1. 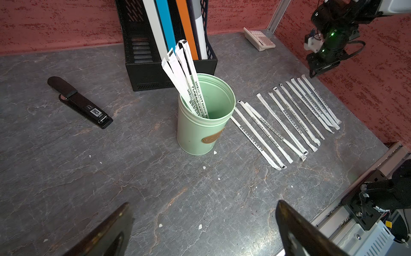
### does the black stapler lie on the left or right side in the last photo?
left

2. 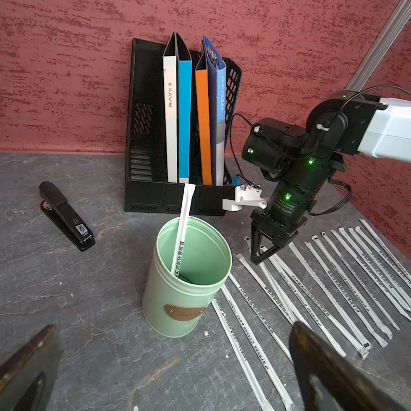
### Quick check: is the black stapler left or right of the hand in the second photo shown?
left

